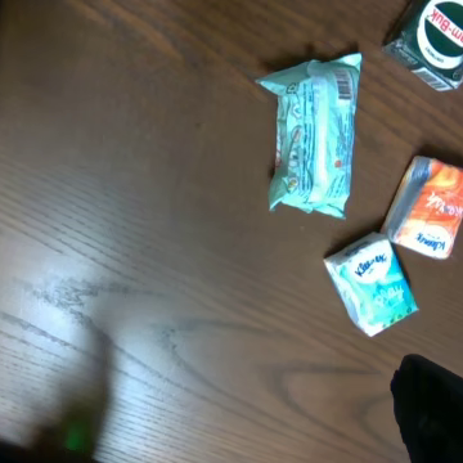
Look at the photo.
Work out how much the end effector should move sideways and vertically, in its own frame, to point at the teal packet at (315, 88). right 3.6 in and up 1.3 in
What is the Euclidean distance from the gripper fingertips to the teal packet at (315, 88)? 10.3 in
